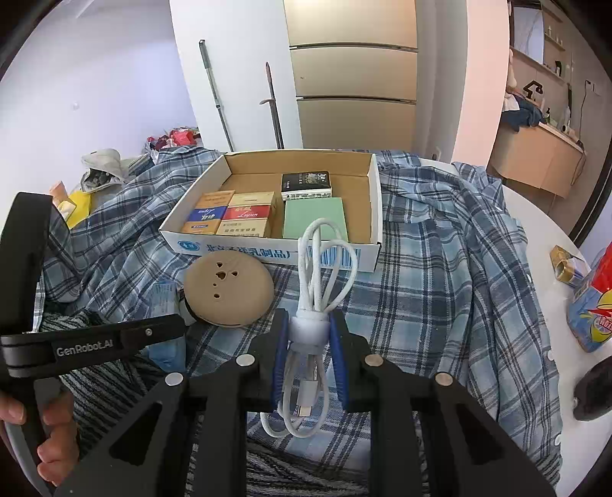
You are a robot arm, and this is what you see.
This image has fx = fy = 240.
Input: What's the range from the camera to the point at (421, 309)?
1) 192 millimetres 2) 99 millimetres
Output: 1
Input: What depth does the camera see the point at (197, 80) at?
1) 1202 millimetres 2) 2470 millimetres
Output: 1
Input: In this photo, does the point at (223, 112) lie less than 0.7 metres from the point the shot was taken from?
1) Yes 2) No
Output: 2
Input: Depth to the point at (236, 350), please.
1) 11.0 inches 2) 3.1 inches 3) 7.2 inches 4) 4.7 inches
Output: 3
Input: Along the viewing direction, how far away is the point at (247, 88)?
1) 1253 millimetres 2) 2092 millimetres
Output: 1
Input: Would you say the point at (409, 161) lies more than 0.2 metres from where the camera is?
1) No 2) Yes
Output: 2
